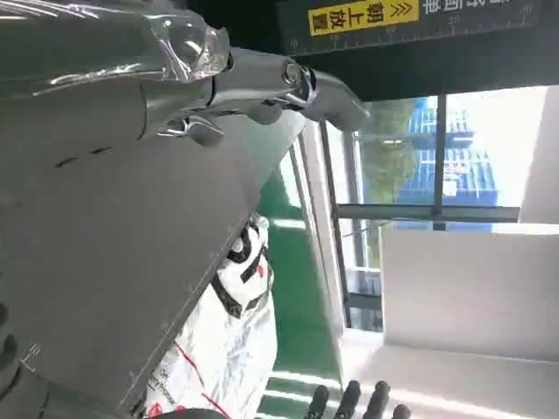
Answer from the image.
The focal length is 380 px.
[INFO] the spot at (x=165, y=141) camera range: 34.9 cm
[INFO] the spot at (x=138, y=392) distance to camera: 30.1 cm
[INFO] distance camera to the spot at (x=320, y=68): 34.6 cm
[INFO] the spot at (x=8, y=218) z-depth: 20.4 cm
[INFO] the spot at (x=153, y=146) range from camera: 33.2 cm
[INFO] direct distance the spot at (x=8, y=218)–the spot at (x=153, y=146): 14.7 cm
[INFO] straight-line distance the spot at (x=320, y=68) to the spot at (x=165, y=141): 15.9 cm
